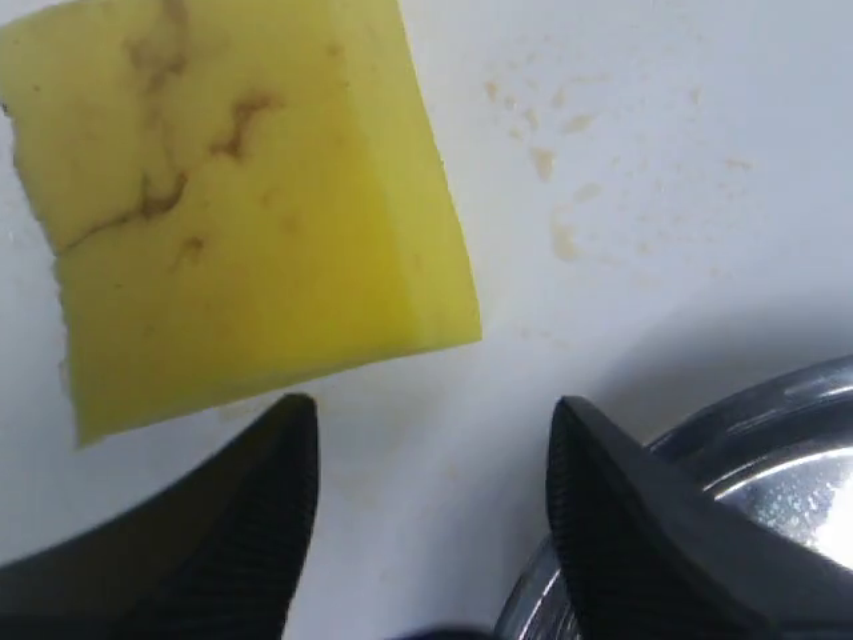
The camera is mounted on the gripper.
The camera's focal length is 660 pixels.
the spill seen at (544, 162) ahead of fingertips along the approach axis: 9.2 cm
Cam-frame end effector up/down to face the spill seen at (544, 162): up
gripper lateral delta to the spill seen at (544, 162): right: 3.4 cm
